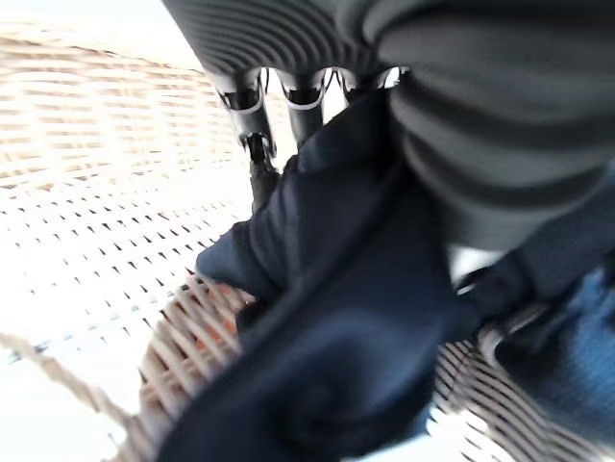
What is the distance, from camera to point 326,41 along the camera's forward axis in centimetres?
6.5

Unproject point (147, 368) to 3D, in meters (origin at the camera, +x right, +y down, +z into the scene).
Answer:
(-0.056, 0.040, 0.102)

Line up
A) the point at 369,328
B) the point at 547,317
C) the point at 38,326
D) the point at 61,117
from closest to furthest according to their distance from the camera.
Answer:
1. the point at 369,328
2. the point at 547,317
3. the point at 38,326
4. the point at 61,117

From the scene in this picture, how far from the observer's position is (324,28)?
0.062 metres

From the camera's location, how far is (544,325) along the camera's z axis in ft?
0.293

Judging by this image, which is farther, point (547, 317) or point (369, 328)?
point (547, 317)

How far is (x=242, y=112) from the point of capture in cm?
11.7

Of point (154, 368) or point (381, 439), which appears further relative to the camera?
point (154, 368)

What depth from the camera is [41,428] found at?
88 mm

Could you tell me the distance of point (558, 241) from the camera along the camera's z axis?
8.1 centimetres

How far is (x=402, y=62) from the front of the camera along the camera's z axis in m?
0.053

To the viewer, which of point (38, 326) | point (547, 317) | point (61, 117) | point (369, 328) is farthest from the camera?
point (61, 117)

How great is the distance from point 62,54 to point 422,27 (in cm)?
18.2

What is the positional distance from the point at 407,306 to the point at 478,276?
0.128 feet

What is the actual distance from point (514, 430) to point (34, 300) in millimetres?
181

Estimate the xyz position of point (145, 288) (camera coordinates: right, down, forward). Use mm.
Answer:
(-74, 18, 133)

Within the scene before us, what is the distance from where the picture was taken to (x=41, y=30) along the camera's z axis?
0.440 feet

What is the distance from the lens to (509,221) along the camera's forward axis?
6.1 cm

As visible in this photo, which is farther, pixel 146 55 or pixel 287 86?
pixel 146 55

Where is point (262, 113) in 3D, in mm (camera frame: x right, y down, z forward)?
(-21, -56, 125)

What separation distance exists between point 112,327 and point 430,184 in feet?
0.401

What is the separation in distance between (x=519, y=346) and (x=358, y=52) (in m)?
0.095

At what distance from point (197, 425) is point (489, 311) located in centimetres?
8.9
